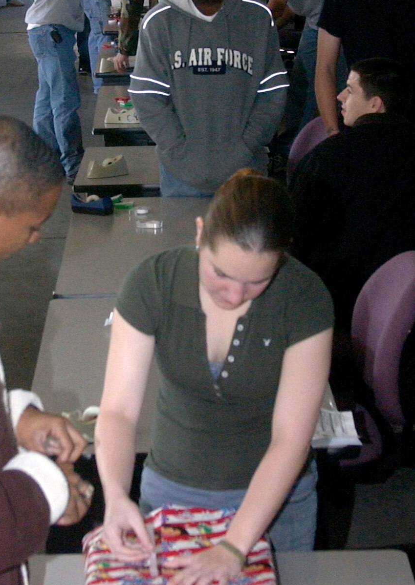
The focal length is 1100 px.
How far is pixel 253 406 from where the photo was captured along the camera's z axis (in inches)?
83.9

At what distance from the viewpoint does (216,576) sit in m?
1.78

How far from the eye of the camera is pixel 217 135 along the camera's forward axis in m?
3.99

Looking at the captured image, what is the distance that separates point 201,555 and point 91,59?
7.31 meters

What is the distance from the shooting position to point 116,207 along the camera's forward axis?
4194 mm

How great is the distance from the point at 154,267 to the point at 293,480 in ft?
1.57

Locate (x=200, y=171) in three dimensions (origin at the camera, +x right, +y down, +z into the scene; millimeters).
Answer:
(-25, -444, 4016)

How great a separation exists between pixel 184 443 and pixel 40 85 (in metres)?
4.68

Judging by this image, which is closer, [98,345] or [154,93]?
[98,345]

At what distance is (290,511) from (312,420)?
312 millimetres

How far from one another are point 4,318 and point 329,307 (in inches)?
130

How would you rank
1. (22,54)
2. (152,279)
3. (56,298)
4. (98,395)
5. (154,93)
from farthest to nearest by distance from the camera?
(22,54) → (154,93) → (56,298) → (98,395) → (152,279)

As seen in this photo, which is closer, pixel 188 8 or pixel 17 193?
pixel 17 193

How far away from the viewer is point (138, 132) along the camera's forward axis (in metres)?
5.57

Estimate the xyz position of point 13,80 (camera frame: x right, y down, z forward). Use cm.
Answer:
(-189, -207, 1064)

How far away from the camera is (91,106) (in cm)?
954

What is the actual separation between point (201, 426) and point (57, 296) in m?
1.32

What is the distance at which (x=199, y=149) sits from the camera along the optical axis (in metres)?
3.99

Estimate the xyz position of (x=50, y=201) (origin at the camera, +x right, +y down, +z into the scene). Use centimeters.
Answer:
(-22, -13, 154)

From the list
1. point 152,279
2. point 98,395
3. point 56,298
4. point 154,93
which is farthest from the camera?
point 154,93

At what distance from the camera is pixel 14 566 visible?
150cm

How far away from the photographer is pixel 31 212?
1.50m

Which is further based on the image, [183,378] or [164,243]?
[164,243]
